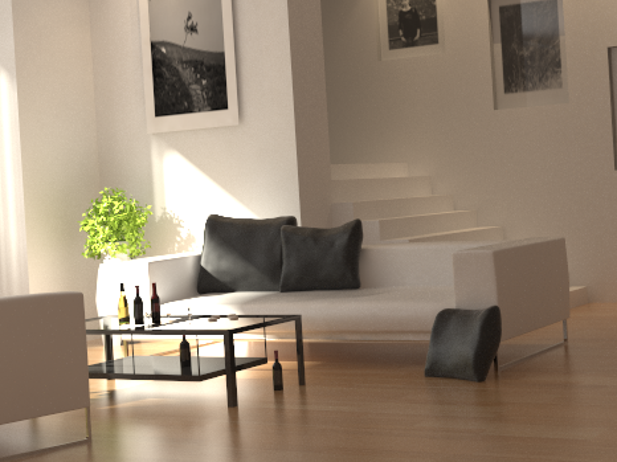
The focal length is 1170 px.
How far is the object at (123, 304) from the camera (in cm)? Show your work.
Edges: (121, 283), (124, 325)
True size ≈ 25.6 cm
Size in the image = √((124 - 121)² + (325 - 283)²) = 42 px
Depth = focal length · true size / size in the image = 1170 · 25.6 / 42 = 713.1 cm
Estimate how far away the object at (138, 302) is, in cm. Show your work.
Edges: (137, 284), (139, 325)
True size ≈ 24.6 cm
Size in the image = √((139 - 137)² + (325 - 284)²) = 41 px
Depth = focal length · true size / size in the image = 1170 · 24.6 / 41 = 702.0 cm
